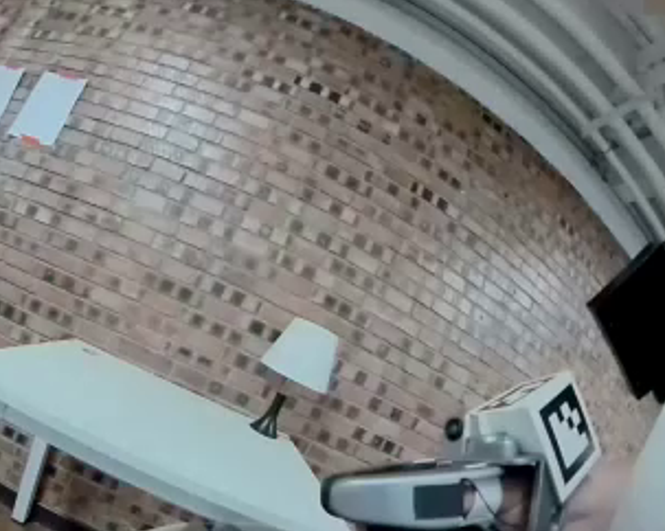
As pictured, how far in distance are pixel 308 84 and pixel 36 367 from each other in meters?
1.30

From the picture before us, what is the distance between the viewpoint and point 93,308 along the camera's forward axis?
2.879 ft

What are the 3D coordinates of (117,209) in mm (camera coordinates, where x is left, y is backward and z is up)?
(678, -962, 223)

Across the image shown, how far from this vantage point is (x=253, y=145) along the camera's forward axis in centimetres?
115.8

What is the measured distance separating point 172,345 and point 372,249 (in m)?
0.76

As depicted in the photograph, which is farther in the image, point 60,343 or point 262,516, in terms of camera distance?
point 60,343

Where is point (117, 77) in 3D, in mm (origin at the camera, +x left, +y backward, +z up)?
(708, -1042, 753)

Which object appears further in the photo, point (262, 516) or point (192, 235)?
point (192, 235)

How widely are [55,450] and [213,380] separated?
64.1cm

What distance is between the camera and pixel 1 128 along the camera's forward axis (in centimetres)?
85.7

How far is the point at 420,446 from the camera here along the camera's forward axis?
1.20 m

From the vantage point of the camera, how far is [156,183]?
1.02 metres

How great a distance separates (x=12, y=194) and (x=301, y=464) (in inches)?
52.31

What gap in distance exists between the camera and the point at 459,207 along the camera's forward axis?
140.3 centimetres

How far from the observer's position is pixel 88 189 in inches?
36.96

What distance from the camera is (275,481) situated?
0.58 meters

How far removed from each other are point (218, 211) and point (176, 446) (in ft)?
2.56

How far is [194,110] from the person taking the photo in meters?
1.11

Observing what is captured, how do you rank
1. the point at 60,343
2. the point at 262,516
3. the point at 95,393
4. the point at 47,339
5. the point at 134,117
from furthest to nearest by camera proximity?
1. the point at 134,117
2. the point at 47,339
3. the point at 60,343
4. the point at 95,393
5. the point at 262,516

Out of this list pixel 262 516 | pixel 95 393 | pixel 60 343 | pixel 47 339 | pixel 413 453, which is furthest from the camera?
pixel 413 453

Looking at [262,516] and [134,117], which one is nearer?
[262,516]

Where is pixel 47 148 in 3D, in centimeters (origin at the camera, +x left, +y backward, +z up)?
(94.2, -91.0, 49.7)

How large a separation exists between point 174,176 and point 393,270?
81.6 centimetres
